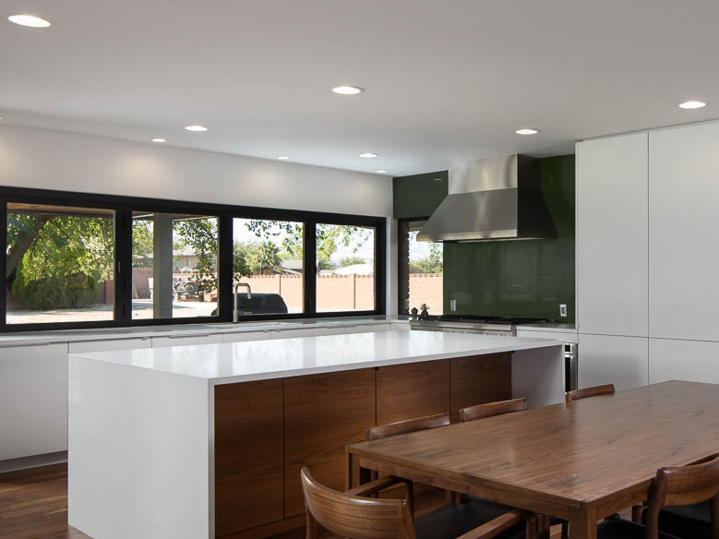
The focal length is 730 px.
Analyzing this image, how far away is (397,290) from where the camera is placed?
25.9 ft

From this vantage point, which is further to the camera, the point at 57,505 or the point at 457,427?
the point at 57,505

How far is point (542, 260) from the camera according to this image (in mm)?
6528

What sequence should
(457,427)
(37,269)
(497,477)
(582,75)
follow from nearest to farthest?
1. (497,477)
2. (457,427)
3. (582,75)
4. (37,269)

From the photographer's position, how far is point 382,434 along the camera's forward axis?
254 cm

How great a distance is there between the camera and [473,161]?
21.9ft

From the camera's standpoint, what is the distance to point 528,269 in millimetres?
6649

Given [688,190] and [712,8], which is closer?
[712,8]

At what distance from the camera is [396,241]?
788 centimetres

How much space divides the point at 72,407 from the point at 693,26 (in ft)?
11.2

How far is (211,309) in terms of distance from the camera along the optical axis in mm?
6649

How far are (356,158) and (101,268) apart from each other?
233 centimetres

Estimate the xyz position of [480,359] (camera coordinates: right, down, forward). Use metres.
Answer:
(0.78, 0.58, 4.58)

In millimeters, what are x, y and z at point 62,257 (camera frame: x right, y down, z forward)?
(-2249, -86, 5828)

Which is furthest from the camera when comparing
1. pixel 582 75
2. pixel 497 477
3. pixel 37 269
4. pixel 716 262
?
pixel 37 269

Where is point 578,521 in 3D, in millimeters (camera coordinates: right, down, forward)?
(531, 615, 1696)

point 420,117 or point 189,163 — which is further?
point 189,163

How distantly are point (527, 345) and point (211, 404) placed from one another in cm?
220

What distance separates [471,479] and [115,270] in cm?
470

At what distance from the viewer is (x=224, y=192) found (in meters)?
6.64

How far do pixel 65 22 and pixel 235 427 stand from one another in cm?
189

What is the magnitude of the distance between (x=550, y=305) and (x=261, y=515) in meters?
3.77

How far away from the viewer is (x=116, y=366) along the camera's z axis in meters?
3.39
